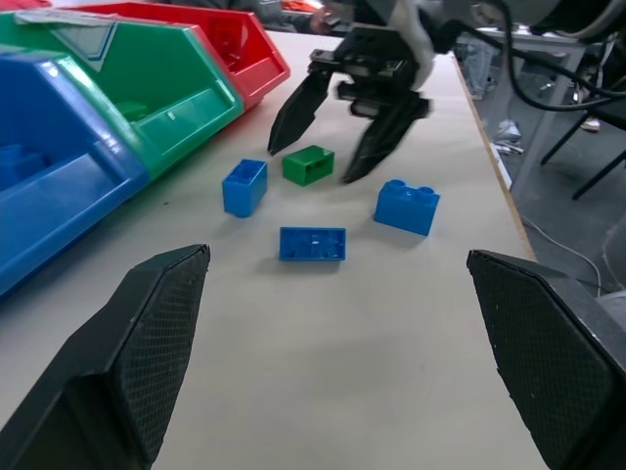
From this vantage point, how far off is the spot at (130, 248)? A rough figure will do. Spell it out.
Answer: twenty centimetres
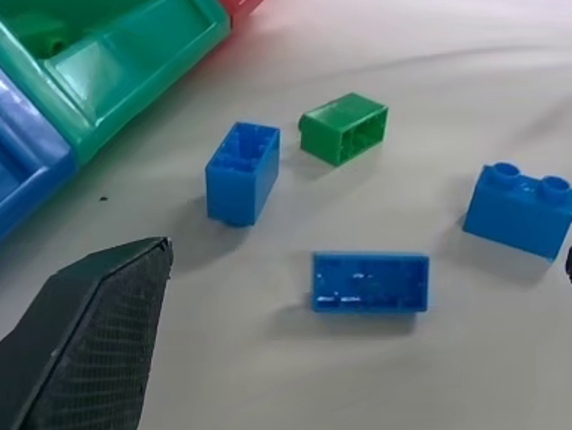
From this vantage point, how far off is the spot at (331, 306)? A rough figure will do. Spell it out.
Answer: seventeen centimetres
